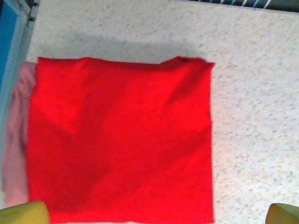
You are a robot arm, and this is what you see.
Which way is the dusty pink t-shirt at x=15, y=148 from the fingertips, left or right, and how far in inches? Leave out the unit. Positive means right. -> -7.2
what sideways move puts the gripper in line with the red t-shirt at x=121, y=141 in inches? Leave out the unit. Positive means right. -> -1.7
how far do I still have to push forward to be even with the red t-shirt at x=121, y=141
(Unit: inches) Leave out the unit. -> 6.5
